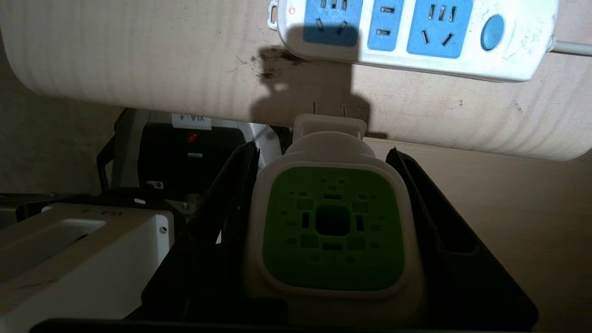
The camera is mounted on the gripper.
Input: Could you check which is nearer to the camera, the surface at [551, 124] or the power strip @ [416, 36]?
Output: The power strip @ [416, 36].
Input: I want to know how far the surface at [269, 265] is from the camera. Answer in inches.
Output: 3.0 inches.
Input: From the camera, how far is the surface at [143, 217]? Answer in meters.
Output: 0.360 meters.
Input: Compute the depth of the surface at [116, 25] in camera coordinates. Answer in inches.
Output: 8.7 inches.
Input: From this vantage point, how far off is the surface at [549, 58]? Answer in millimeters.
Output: 207 millimeters.
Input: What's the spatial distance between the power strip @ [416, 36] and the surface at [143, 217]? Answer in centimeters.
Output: 34.6 centimeters.
